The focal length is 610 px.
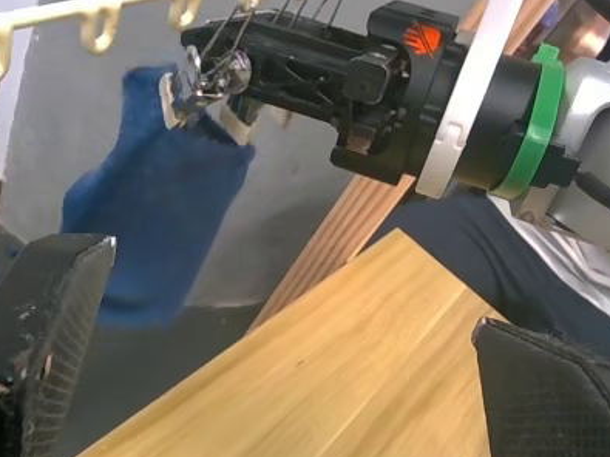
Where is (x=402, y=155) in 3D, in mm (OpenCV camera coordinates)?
(33, -25, 216)

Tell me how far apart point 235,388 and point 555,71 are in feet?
1.060

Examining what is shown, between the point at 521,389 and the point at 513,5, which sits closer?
the point at 521,389

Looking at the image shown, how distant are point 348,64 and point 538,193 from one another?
80 millimetres

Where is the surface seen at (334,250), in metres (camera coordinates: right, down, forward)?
(0.032, 0.027, 0.719)

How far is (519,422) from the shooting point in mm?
93

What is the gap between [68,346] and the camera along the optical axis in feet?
0.250

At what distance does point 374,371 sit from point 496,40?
34.2 cm

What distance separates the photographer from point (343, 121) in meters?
0.213

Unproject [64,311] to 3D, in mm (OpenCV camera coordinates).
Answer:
(-30, 10, 72)

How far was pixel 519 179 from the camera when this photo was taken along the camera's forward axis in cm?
21.3

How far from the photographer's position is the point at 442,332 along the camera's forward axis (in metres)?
0.566

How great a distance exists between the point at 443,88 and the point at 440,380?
0.361 meters

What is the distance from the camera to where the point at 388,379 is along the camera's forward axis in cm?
49.2

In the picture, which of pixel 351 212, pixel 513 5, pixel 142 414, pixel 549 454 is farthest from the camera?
pixel 351 212

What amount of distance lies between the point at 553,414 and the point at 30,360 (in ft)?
0.222

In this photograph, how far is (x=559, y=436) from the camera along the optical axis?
0.082 m

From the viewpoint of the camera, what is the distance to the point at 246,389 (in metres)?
0.447

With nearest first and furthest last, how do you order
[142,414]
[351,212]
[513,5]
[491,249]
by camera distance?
[513,5] → [142,414] → [351,212] → [491,249]

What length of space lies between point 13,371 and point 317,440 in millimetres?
392

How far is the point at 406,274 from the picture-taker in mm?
635

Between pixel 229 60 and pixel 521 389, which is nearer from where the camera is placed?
pixel 521 389

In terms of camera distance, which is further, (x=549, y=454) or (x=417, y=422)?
(x=417, y=422)
